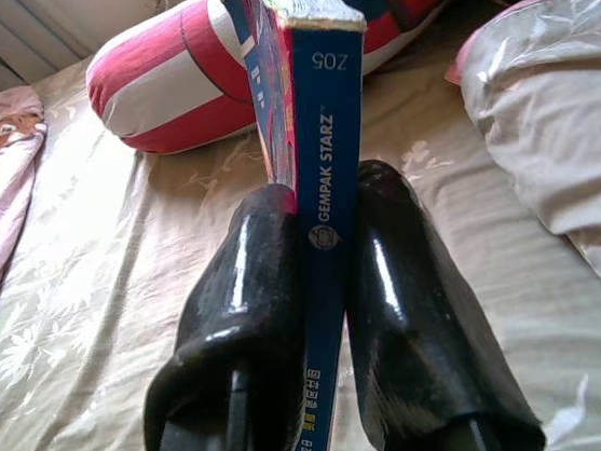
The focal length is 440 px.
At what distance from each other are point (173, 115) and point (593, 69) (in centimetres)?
52.7

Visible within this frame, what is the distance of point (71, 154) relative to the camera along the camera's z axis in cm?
93.9

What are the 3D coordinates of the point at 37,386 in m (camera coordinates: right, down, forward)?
(-0.340, 0.208, 0.562)

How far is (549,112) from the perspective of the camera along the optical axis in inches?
14.55

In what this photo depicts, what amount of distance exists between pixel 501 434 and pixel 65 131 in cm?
116.3

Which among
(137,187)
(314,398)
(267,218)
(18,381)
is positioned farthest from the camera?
(137,187)

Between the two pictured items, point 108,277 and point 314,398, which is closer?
point 314,398

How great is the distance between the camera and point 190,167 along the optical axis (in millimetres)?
723

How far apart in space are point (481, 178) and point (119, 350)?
478 millimetres

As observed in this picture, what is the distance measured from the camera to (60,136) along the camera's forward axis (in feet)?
3.35

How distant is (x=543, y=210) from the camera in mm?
370

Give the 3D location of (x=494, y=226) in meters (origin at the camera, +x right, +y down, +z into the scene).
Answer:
(0.193, 0.001, 0.426)

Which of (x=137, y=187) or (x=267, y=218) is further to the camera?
(x=137, y=187)

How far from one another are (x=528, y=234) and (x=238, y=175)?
1.349ft

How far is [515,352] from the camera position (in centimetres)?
34.6

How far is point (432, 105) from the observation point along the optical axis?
0.56 meters

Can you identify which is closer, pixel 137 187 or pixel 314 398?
pixel 314 398

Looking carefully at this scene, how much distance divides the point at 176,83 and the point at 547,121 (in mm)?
475

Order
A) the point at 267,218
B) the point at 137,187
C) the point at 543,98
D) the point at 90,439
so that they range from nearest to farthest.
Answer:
the point at 267,218
the point at 543,98
the point at 90,439
the point at 137,187

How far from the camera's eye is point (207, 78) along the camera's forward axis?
59.6cm

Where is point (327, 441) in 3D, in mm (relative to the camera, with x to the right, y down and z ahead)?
(7, 60, 120)

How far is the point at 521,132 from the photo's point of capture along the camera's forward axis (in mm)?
397

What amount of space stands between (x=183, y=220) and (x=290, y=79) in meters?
0.61
